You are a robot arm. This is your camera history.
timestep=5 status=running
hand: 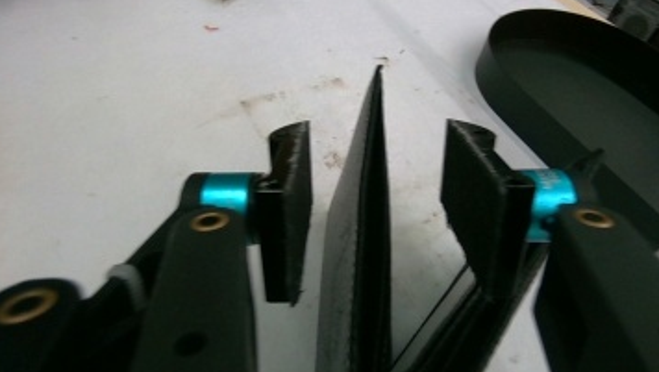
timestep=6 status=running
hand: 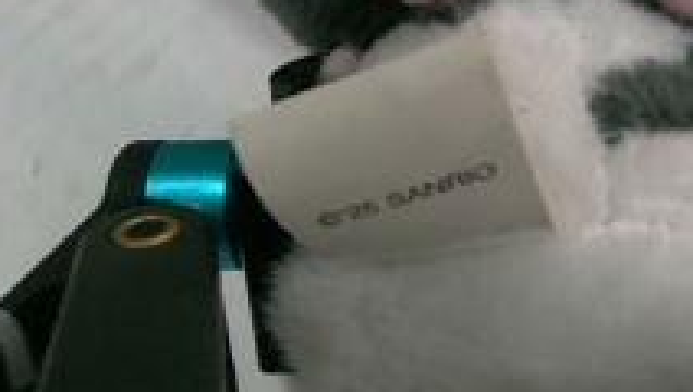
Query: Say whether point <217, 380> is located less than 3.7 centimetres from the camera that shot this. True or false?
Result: False
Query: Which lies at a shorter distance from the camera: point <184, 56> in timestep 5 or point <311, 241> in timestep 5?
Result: point <311, 241> in timestep 5
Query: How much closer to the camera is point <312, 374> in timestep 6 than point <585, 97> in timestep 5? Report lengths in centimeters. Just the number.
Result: 22.7
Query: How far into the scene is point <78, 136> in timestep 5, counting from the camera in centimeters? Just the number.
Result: 23.3
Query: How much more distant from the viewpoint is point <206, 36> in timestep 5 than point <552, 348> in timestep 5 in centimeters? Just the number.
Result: 23.3
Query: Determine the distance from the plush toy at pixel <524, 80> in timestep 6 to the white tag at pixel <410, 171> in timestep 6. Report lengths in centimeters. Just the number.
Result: 1.6
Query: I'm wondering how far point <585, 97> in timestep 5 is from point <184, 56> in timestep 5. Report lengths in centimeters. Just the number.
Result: 30.9
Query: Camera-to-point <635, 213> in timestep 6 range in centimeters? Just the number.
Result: 7.3
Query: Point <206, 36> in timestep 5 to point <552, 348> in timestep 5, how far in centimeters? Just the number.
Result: 30.5
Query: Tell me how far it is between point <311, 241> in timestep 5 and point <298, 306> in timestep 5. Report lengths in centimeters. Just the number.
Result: 3.4
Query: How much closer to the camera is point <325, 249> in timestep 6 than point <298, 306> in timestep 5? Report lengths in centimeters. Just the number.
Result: 10.2
